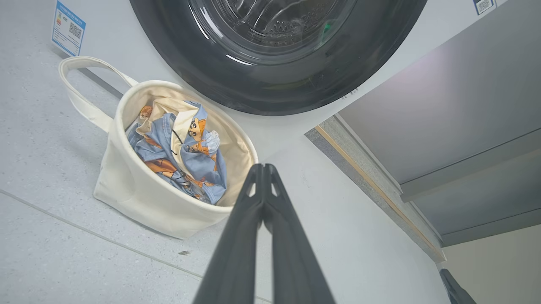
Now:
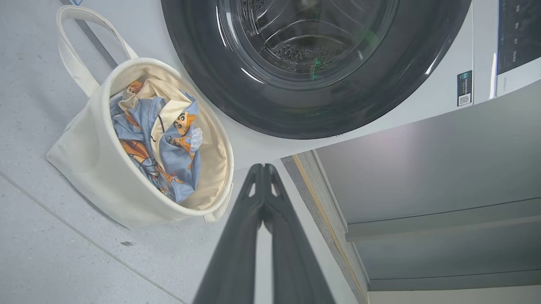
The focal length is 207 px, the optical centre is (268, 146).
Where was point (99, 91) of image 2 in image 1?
[113, 125]
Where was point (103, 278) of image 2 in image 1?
[173, 287]
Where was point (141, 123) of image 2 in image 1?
[160, 142]
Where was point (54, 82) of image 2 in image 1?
[80, 131]
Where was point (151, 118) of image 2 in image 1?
[167, 134]
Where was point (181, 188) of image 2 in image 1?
[213, 190]
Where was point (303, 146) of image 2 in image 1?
[322, 114]
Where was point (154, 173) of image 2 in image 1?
[185, 183]
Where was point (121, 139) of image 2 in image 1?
[147, 161]
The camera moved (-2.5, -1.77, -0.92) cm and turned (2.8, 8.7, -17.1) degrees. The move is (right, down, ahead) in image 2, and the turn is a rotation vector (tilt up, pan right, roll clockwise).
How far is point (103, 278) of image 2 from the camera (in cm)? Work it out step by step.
Same point in image 1: (173, 287)
Lens distortion: too large to triangulate
Depth ≈ 38.1 cm
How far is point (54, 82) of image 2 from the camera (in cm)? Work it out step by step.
Same point in image 1: (80, 131)
Lens distortion: too large to triangulate
Depth ≈ 40.0 cm
